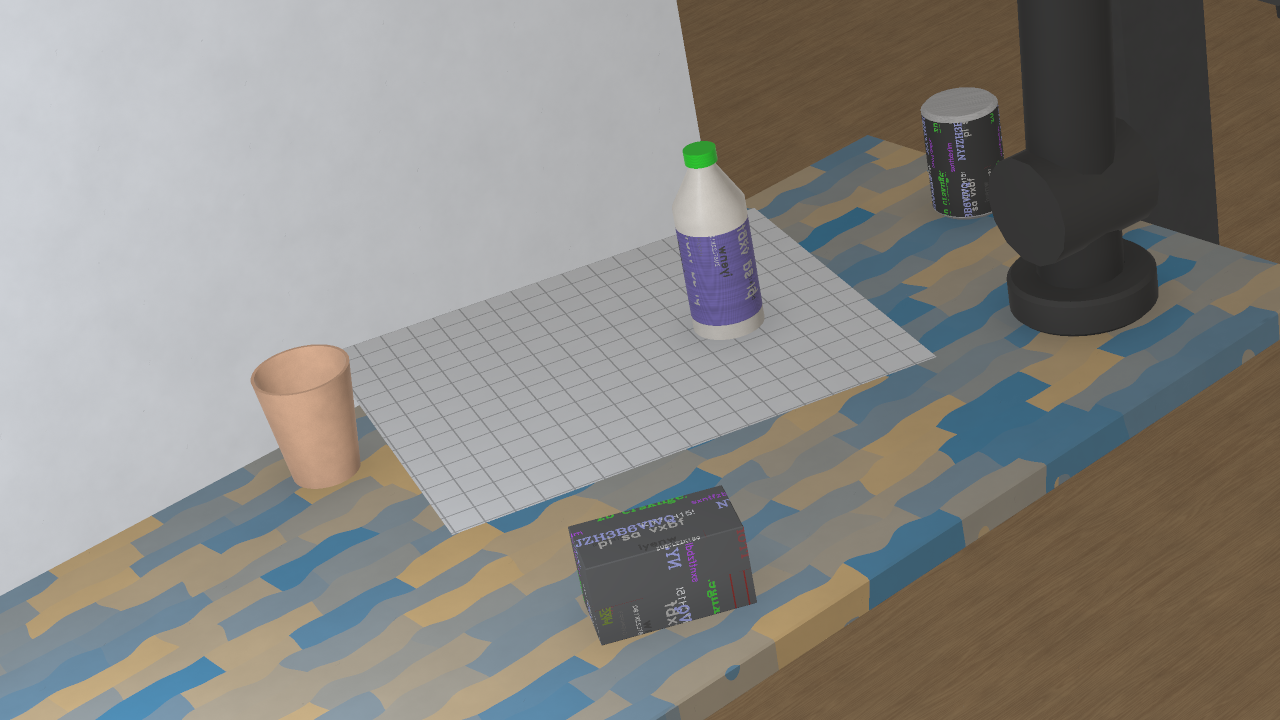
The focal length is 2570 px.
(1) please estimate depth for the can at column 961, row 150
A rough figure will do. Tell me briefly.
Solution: Maybe 2.4 meters.
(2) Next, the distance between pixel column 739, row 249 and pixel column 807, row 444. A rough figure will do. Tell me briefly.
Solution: I'd say 0.2 meters.
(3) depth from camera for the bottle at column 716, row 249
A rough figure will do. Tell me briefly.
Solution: 2.3 meters, roughly.
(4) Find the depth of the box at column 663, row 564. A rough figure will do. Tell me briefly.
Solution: Around 2.0 meters.
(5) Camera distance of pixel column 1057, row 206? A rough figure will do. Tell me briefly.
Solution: About 2.2 meters.
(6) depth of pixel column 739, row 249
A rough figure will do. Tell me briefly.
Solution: Its depth is about 2.3 meters.
